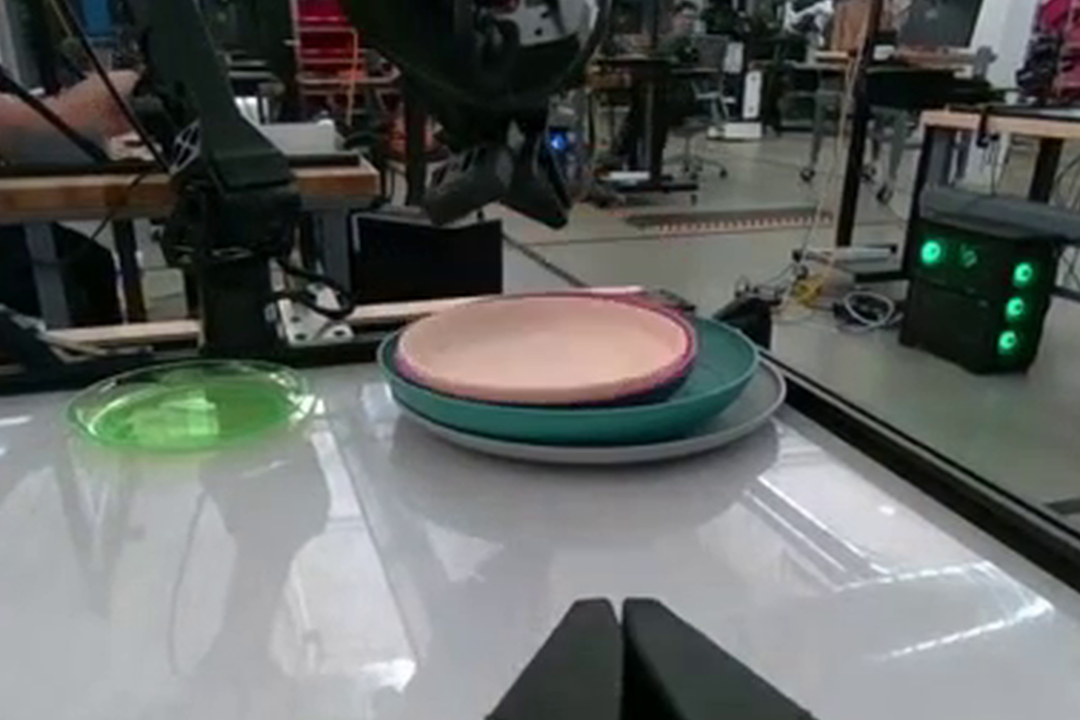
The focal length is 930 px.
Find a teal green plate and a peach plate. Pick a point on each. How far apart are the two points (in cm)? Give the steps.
Teal green plate: at (552, 427), depth ≈ 52.8 cm
Peach plate: at (558, 347), depth ≈ 63.9 cm
Offset across the image ≈ 6.4 cm
Depth offset = 63.9 − 52.8 = 11.1 cm
Distance = √(offset across the image² + depth offset²) = √(6.4² + 11.1²) = 12.8 cm
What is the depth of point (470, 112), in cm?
56.4
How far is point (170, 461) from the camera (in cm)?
57.3
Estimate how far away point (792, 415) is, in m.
0.637
